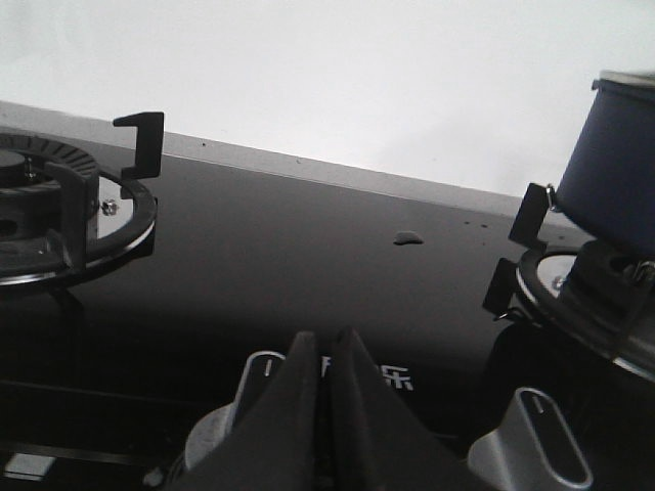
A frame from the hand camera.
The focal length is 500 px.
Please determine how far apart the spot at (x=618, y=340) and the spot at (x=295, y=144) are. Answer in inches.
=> 14.5 in
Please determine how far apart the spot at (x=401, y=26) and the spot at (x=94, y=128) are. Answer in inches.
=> 12.8 in
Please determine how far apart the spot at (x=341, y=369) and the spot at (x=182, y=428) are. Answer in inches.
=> 4.8 in
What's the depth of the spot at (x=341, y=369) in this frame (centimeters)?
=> 9.4 cm
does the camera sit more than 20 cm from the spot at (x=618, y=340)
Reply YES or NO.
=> YES
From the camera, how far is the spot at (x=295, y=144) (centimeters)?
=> 56.0 cm
